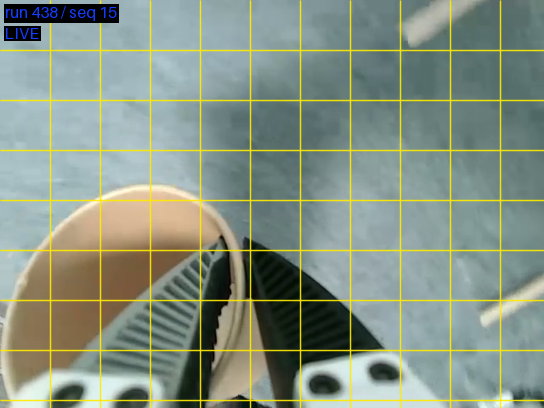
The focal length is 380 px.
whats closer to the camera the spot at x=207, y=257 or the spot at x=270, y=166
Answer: The spot at x=207, y=257 is closer.
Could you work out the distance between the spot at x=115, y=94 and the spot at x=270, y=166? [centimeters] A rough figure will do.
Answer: Best guess: 8 cm.
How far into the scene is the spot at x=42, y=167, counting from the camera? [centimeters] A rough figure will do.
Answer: 20 cm.
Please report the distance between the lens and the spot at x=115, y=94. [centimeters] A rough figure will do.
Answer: Maybe 19 cm.
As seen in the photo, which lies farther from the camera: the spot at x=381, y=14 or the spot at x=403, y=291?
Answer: I think the spot at x=403, y=291.
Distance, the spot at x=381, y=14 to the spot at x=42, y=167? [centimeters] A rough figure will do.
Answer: Looks like 18 cm.
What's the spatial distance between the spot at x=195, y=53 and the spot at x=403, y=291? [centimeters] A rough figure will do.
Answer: Roughly 17 cm.
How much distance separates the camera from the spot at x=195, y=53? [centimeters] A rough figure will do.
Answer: 18 cm, roughly.
